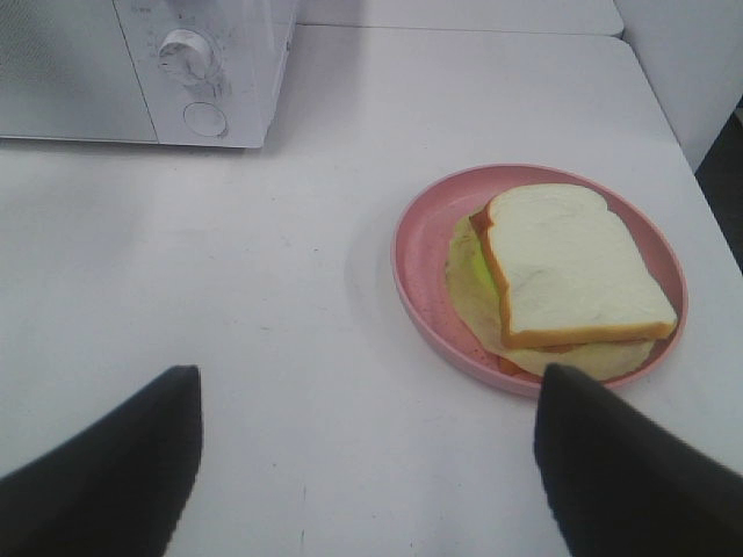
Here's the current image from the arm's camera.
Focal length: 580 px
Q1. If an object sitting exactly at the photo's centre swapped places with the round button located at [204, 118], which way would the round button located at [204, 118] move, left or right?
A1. Right.

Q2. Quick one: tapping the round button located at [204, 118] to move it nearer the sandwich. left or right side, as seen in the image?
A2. Left.

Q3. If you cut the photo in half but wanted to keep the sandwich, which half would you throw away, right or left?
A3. Left.

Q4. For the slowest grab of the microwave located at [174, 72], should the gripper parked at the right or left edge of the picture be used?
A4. Right.

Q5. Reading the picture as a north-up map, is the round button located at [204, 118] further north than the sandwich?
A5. Yes.

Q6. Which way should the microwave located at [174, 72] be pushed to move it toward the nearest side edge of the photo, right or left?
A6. Left.

